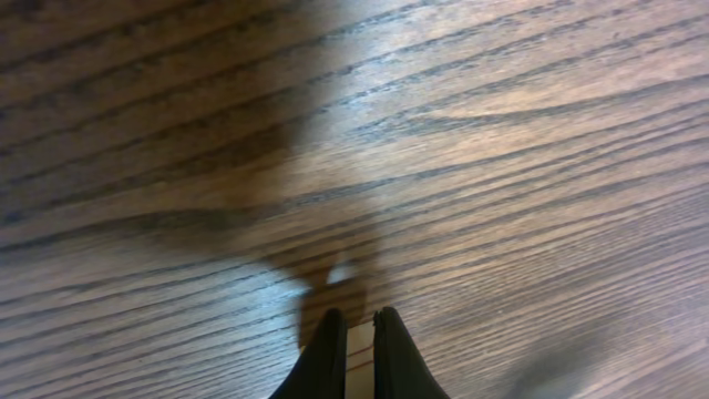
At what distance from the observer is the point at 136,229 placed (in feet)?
0.263

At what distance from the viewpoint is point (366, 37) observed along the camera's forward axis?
73 mm

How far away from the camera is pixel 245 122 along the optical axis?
7.5cm

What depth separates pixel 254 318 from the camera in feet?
0.334

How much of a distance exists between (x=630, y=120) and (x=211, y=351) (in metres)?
0.139

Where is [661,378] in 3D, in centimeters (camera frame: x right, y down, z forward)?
(17.5, 10.2, 20.4)

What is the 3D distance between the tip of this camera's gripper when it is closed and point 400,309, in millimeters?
26

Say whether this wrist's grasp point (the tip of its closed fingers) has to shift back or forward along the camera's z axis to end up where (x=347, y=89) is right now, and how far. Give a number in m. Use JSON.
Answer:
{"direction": "back", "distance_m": 0.018}

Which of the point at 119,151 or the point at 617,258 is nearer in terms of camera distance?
the point at 119,151

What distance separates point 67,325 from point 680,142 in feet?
0.598

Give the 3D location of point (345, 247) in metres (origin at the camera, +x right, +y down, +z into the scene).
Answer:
(-0.003, 0.013, 0.098)

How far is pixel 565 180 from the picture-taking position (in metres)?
0.107

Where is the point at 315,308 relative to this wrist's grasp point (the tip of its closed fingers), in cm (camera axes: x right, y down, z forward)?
(-1.1, -0.2, 1.1)

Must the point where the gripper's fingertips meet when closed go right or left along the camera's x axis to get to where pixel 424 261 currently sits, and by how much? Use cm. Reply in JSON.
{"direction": "right", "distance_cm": 2.2}

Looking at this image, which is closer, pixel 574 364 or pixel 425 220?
pixel 425 220

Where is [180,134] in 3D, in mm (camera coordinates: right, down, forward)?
(-36, -13, 73)

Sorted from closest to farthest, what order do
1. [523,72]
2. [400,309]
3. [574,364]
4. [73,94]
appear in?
[73,94], [523,72], [400,309], [574,364]

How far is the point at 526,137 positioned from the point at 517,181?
13 mm

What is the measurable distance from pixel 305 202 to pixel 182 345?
5.5cm

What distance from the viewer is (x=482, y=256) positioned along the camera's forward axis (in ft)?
0.374

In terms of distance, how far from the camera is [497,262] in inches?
4.62

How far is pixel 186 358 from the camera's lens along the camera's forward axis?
10.2cm

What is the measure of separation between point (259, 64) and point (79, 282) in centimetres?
6.5

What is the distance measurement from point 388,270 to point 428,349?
0.147ft

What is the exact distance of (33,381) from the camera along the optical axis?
0.093 meters

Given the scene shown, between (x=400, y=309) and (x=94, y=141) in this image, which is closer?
(x=94, y=141)

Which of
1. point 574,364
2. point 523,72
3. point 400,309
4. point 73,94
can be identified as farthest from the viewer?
point 574,364
